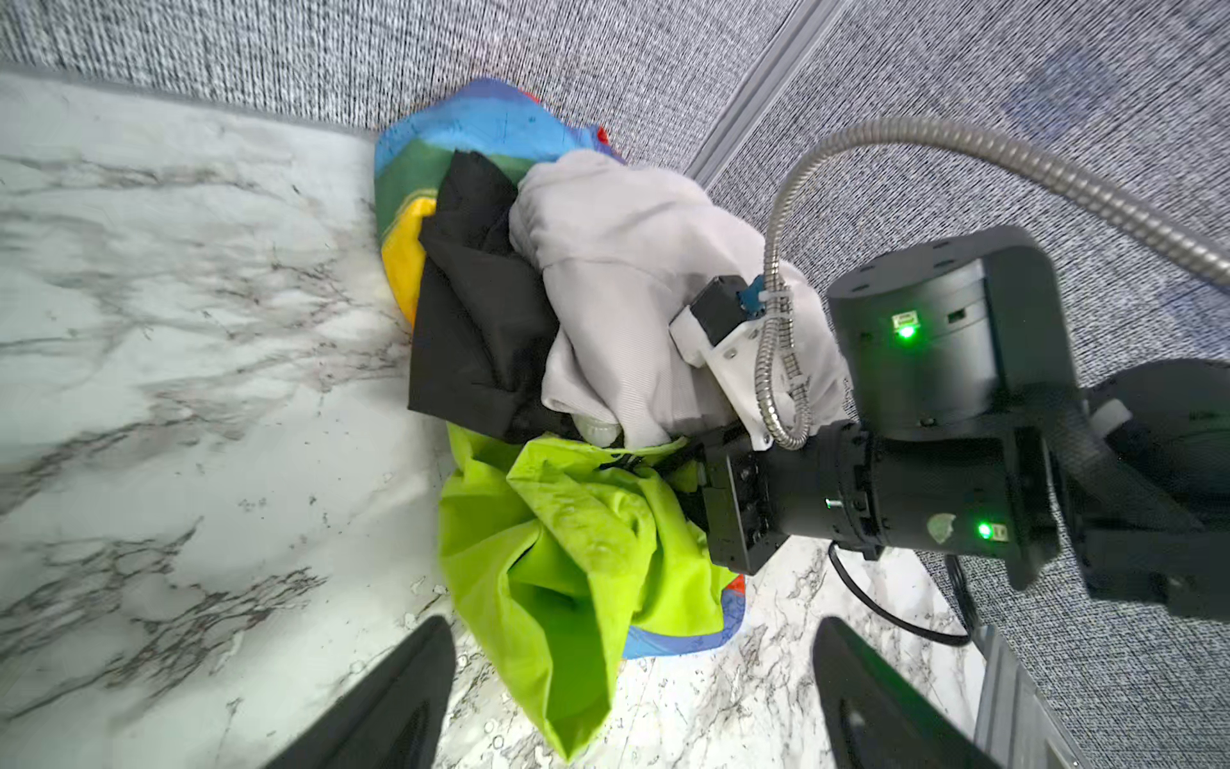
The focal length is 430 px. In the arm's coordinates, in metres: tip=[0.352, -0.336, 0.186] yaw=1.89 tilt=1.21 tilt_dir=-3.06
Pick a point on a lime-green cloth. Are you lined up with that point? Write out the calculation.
Lime-green cloth: pixel (574, 554)
Where the gripper would land if it went straight down: (437, 714)
Gap right in the image ≈ 0.020 m
Gap up in the image ≈ 0.045 m
Image right, in the arm's axes = (cos(yaw), sin(yaw)) = (cos(1.89), sin(1.89)) = (-0.314, 0.949)
Image up, in the arm's axes = (-sin(yaw), cos(yaw)) = (-0.949, -0.314)
Move = gap right × image right + gap up × image up = 0.020 × (-0.314, 0.949) + 0.045 × (-0.949, -0.314) = (-0.049, 0.005) m
Goal = tip + move = (0.352, -0.336) + (-0.049, 0.005) = (0.303, -0.331) m
Distance to move = √((-0.049)² + 0.005²) = 0.049 m
Lined up (within 0.02 m)? 0.049 ≥ 0.02, so no
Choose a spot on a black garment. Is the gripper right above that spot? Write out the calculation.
Black garment: pixel (484, 318)
Where the gripper would land if it went straight down: (437, 714)
Gap right in the image ≈ -0.035 m (measured parallel to the ground, though from here the point appears right of the landing spot)
Gap up in the image ≈ 0.172 m
Image right, in the arm's axes = (cos(yaw), sin(yaw)) = (cos(1.89), sin(1.89)) = (-0.314, 0.949)
Image up, in the arm's axes = (-sin(yaw), cos(yaw)) = (-0.949, -0.314)
Move = gap right × image right + gap up × image up = -0.035 × (-0.314, 0.949) + 0.172 × (-0.949, -0.314) = (-0.152, -0.087) m
Goal = tip + move = (0.352, -0.336) + (-0.152, -0.087) = (0.200, -0.423) m
Distance to move = √((-0.152)² + (-0.087)²) = 0.175 m
Lined up (within 0.02 m)? 0.175 ≥ 0.02, so no
